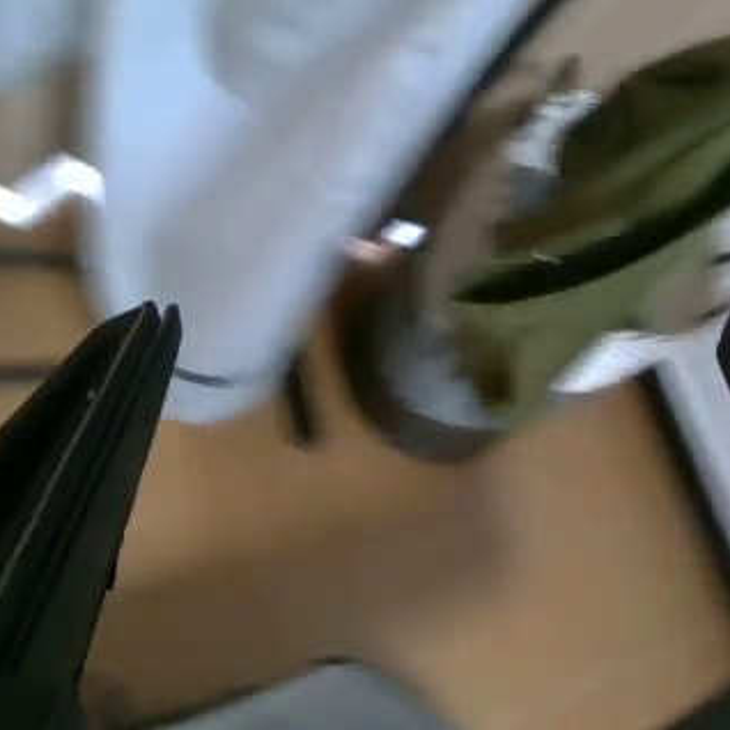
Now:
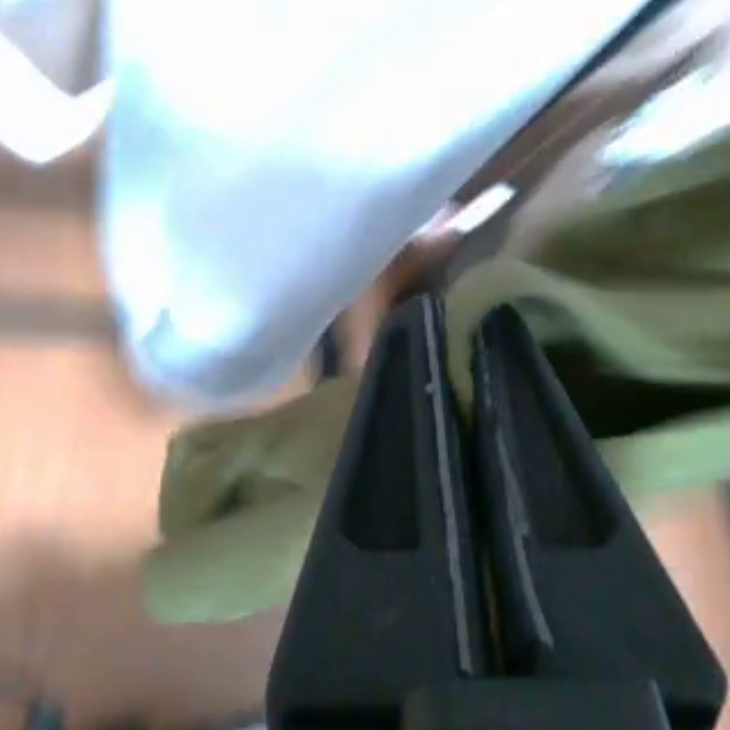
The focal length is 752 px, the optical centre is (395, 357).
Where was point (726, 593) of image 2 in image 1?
[673, 544]
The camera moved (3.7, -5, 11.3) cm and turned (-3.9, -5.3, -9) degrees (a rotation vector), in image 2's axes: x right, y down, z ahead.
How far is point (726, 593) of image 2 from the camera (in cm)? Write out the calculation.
Match in image 1: (673, 544)
Lens distortion: small
Without the rotation = (673, 544) rotated by (3.9, 5.3, 9) degrees = (719, 544)
Disparity in y = 544 − 593 = -49 px
Pixels from centre = 544 − 357 = 187 px
Depth = (focal length × move down − pixels from centre × move ahead) ÷ disparity = (752 × (-5) − 187 × 11.3) ÷ (-49) = (-3760 − 2113.1) ÷ (-49) = -5873.1 ÷ (-49) = 119.9 cm
